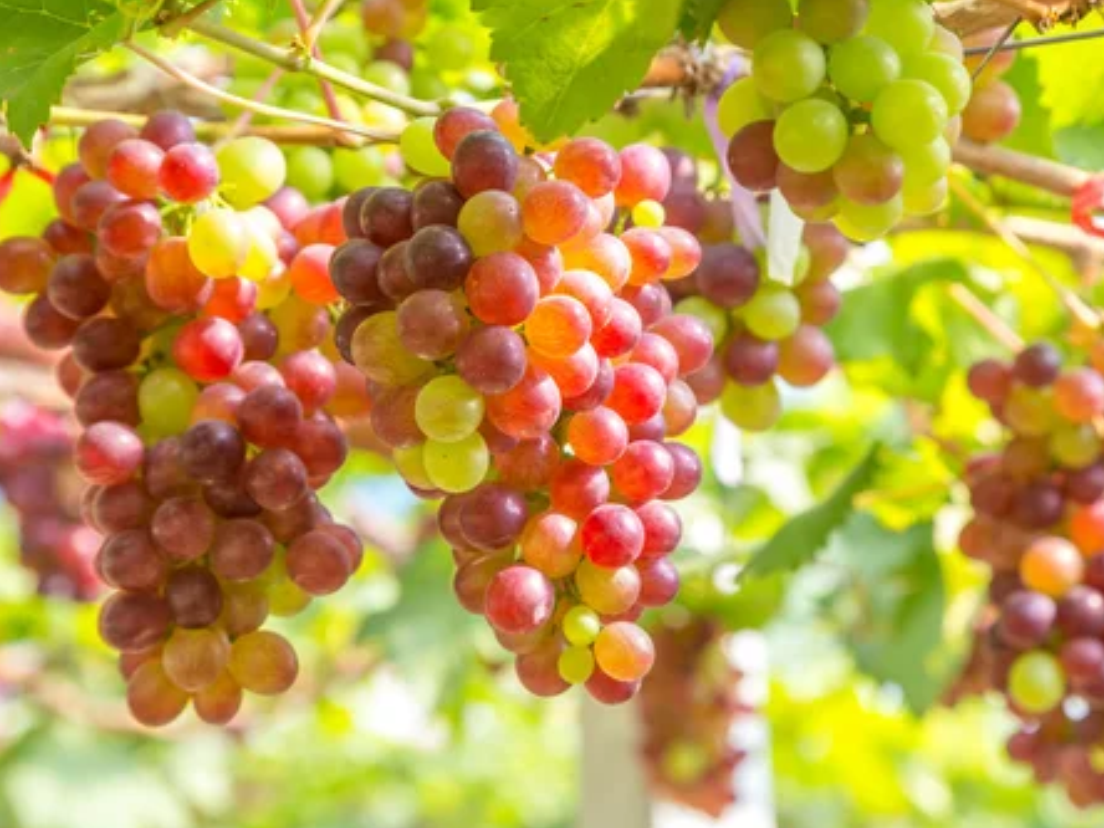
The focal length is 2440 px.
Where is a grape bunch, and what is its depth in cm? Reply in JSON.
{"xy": [192, 401], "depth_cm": 78.9}
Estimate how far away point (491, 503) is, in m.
0.705
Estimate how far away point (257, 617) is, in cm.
77.7
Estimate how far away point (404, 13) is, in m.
1.014
